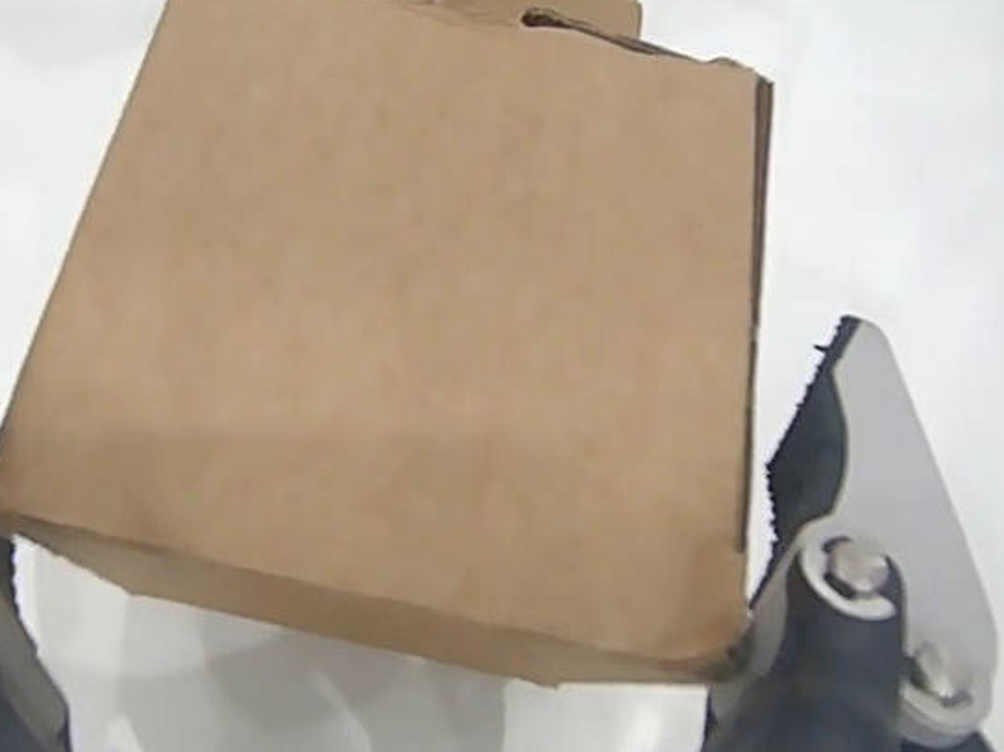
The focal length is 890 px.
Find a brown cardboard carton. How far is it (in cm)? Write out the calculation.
Pixel: (400, 333)
Edges: (99, 177), (752, 323)
Apparent span = √((752 - 99)² + (323 - 177)²) = 669 px
Actual span ≈ 7.7 cm
Distance = focal length · actual span / apparent span = 890 · 7.7 / 669 = 10.2 cm
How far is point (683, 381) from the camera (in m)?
0.096
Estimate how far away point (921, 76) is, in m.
0.227
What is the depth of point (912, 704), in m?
0.075
